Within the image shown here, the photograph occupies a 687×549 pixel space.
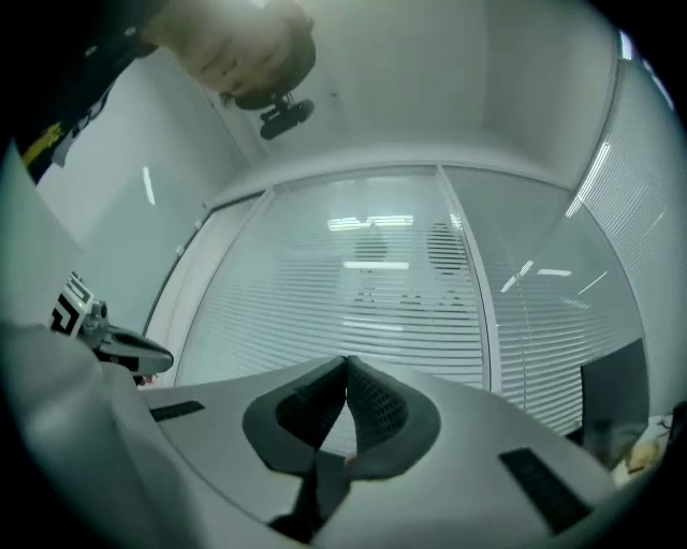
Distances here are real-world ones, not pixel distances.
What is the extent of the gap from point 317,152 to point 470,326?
2028 millimetres

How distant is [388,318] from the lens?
51.5cm

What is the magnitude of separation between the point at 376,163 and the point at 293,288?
1.06 meters

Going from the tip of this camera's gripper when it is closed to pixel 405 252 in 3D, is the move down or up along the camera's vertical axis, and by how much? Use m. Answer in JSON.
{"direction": "up", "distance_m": 0.150}

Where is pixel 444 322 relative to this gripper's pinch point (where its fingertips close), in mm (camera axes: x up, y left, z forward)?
(-93, -325, 352)

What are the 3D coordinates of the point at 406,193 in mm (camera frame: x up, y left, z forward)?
(471, -348, 832)

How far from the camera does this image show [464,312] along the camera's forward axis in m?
0.45

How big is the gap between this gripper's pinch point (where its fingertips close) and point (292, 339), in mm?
520

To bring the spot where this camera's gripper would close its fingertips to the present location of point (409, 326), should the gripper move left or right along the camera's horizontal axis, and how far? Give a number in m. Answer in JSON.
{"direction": "right", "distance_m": 0.212}

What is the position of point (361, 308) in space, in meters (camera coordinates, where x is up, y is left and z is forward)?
(-0.112, -0.057, 0.559)

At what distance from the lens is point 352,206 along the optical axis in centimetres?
88.1

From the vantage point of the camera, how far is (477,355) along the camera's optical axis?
0.38 metres

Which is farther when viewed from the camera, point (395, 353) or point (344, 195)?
point (344, 195)

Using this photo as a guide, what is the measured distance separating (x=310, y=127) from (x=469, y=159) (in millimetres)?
2254

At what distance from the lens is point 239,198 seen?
5.002ft

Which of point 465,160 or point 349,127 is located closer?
point 465,160

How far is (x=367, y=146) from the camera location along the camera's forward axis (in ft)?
4.30

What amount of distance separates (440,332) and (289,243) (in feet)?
2.62

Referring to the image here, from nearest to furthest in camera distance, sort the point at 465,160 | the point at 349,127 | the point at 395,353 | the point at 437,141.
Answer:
the point at 395,353 < the point at 465,160 < the point at 437,141 < the point at 349,127

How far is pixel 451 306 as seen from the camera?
47.7 centimetres

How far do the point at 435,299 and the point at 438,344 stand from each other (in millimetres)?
150

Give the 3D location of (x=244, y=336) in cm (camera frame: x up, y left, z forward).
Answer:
(-25.9, 43.5, 61.5)

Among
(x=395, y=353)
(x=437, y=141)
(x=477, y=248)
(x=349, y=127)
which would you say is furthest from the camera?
(x=349, y=127)

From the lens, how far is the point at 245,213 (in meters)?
1.33

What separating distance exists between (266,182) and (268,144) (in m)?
1.48

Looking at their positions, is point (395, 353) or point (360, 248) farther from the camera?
point (360, 248)

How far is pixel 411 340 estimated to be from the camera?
18.14 inches
